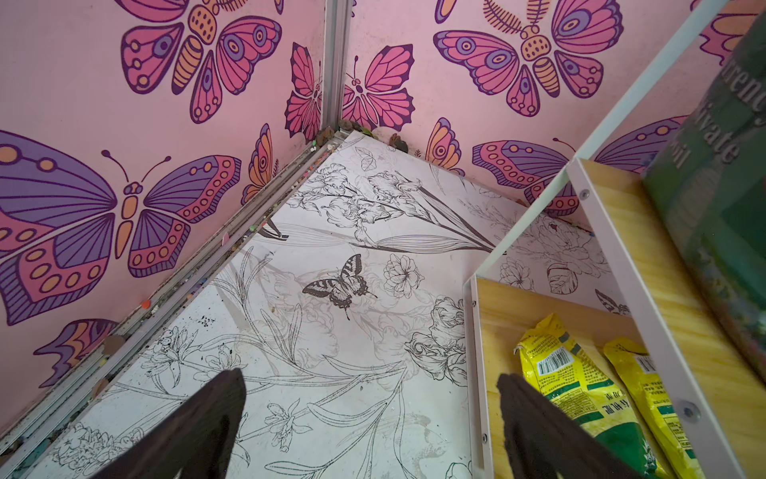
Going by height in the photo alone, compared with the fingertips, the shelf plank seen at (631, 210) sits higher.
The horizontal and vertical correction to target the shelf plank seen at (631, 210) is 7 in to the right and 1 in up.
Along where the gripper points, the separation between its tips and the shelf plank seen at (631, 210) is 4 in.
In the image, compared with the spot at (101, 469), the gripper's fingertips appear higher.
